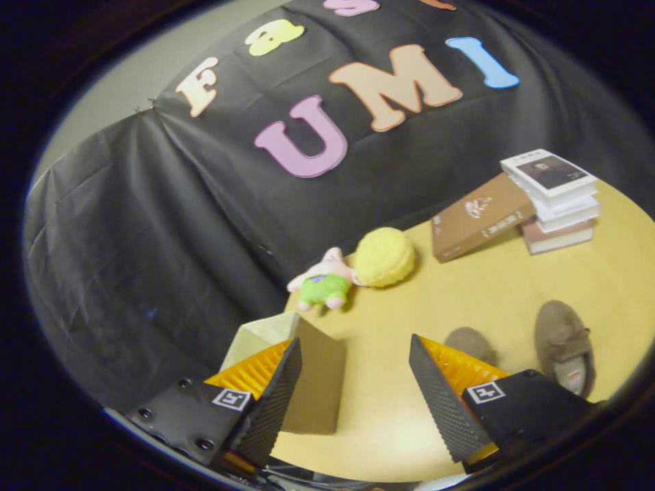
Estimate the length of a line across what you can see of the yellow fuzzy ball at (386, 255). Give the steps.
Physical size ~ 14.8 cm
Opposite edges: (354, 266), (412, 247)
Apparent size = sqrt((412 - 354)**2 + (266 - 247)**2) = 61 px
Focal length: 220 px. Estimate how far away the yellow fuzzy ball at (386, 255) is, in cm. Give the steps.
Distance from the camera = focal length * physical size / apparent size = 220 * 14.8 / 61 = 53.4 cm
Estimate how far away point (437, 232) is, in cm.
55.7
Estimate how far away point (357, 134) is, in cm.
65.1
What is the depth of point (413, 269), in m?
0.553
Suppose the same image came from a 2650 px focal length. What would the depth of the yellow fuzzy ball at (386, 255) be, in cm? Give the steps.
Distance from the camera = focal length * physical size / apparent size = 2650 * 14.8 / 61 = 643.0 cm
